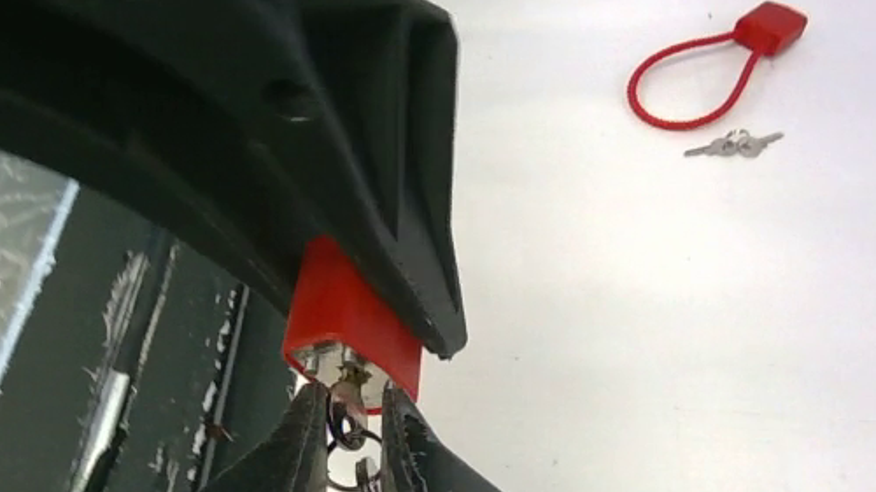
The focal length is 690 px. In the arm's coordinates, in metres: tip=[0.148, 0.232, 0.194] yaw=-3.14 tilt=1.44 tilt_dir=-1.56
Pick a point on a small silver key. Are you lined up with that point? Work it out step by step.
Small silver key: pixel (349, 375)
Going straight down, the gripper lands at: (357, 405)
Error right in the picture: about -0.001 m
Error up in the picture: about 0.005 m
Picture right, in the arm's axes = (cos(yaw), sin(yaw)) = (cos(-3.14), sin(-3.14)) = (-1.000, -0.002)
Picture up, in the arm's axes = (-sin(yaw), cos(yaw)) = (0.002, -1.000)
Move = error right * picture right + error up * picture up = -0.001 * (-1.000, -0.002) + 0.005 * (0.002, -1.000) = (0.001, -0.005) m
New position = tip + move = (0.148, 0.232) + (0.001, -0.005) = (0.149, 0.227) m
Distance to move = sqrt(0.001^2 + (-0.005)^2) = 0.005 m
Lined up (within 0.02 m)? 0.005 < 0.02, so yes
